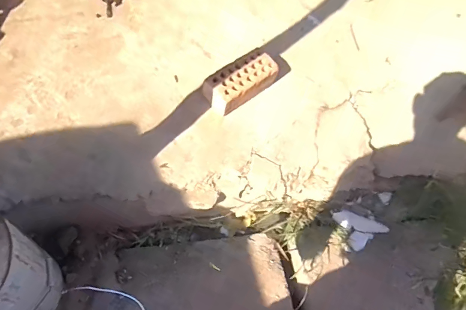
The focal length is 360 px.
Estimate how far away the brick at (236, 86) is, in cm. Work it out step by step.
Edges: (208, 102), (274, 60)
Actual span ≈ 25.3 cm
Span in the image = √((274 − 208)² + (102 − 60)²) = 78 px
Distance from the camera = focal length × actual span / span in the image = 360 × 25.3 / 78 = 116.8 cm
